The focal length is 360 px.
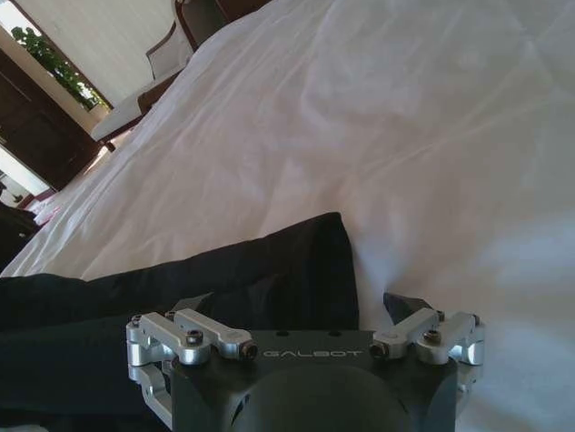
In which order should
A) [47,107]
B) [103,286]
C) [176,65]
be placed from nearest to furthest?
[103,286] → [176,65] → [47,107]

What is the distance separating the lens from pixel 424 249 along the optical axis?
218 mm

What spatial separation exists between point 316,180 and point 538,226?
18.9 centimetres

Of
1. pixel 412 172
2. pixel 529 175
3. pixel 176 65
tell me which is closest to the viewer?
pixel 529 175

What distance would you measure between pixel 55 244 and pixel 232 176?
39.6 cm

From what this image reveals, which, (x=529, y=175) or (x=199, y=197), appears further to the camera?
(x=199, y=197)

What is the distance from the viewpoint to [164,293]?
0.33 meters

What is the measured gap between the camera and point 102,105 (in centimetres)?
494.7

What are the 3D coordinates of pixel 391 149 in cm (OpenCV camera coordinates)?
(9.1, -5.8, 31.2)

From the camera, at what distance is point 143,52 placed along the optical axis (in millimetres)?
3717

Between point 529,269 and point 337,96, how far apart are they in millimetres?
316

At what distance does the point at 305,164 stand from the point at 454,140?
14.7cm

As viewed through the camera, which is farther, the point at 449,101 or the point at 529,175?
the point at 449,101

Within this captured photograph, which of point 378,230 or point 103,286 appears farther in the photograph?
point 103,286

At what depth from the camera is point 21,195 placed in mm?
4577

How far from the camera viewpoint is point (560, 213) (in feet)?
0.62

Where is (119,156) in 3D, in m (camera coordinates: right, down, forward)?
(-0.408, -0.143, 0.854)

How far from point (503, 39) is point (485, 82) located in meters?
0.06

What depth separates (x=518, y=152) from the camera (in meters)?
0.23

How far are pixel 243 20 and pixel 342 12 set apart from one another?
73.7cm

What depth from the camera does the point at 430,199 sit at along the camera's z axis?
0.24 m

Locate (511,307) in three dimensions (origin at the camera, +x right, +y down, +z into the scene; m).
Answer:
(0.108, 0.044, 0.170)

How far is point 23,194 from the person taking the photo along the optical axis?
4591mm
